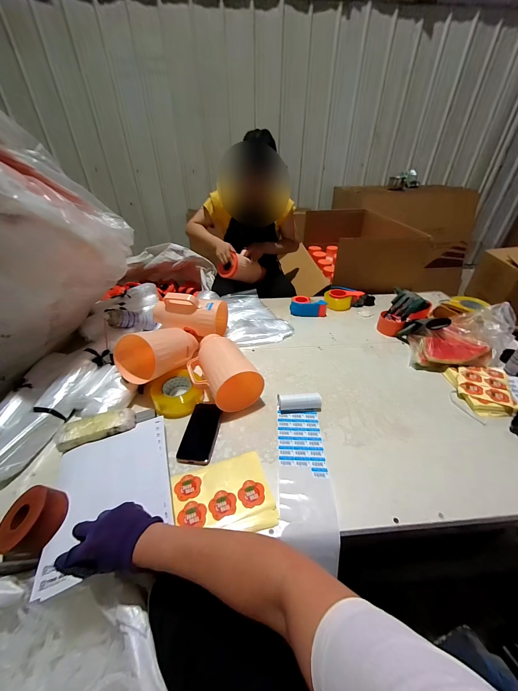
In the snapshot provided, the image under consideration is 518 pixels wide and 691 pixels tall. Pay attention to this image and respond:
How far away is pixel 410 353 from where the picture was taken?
90.7 centimetres

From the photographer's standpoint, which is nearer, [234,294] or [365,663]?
[365,663]

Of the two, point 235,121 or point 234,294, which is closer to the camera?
point 234,294

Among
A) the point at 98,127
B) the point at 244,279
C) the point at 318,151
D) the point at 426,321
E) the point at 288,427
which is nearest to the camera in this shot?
the point at 288,427

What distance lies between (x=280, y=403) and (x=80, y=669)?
0.585 m

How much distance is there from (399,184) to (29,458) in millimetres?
2846

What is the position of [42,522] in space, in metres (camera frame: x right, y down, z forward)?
(-0.361, 0.295, 0.433)

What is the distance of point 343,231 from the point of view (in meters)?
1.867

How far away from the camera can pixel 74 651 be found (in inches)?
17.21

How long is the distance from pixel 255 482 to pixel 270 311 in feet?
2.395

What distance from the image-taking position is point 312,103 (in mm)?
2157

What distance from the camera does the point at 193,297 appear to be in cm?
85.6

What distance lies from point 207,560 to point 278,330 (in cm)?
74.5

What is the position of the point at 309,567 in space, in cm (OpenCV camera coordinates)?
(5.9, 25.9, 30.3)

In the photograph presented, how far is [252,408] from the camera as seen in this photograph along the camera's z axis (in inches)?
28.13

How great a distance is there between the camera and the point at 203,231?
1.323 metres

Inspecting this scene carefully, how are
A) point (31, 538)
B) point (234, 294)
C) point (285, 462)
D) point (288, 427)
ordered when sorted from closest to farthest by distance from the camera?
point (31, 538)
point (285, 462)
point (288, 427)
point (234, 294)

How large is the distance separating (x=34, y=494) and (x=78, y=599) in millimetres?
204

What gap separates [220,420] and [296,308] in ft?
2.042

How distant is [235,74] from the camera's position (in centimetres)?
202.3

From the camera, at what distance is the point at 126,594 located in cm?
43.9

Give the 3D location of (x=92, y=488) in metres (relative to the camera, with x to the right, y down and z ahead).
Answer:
(-0.320, 0.274, 0.498)

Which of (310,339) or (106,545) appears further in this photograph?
(310,339)
